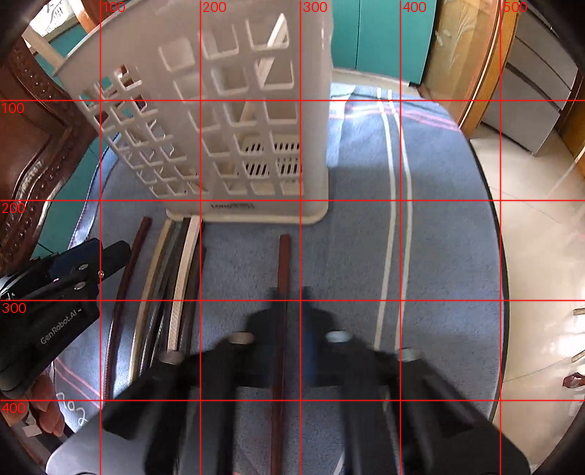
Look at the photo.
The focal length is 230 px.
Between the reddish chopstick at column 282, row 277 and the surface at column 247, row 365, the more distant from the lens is the reddish chopstick at column 282, row 277.
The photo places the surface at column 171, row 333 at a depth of 12.6 centimetres.
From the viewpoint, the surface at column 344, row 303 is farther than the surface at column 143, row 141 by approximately 3.3 centimetres.
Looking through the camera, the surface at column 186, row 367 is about 6.9 centimetres away.
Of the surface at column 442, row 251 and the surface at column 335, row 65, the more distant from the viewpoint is the surface at column 335, row 65.
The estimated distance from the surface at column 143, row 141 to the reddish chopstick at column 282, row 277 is 12.0 centimetres.
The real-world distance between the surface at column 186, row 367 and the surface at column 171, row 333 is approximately 7.1 centimetres.
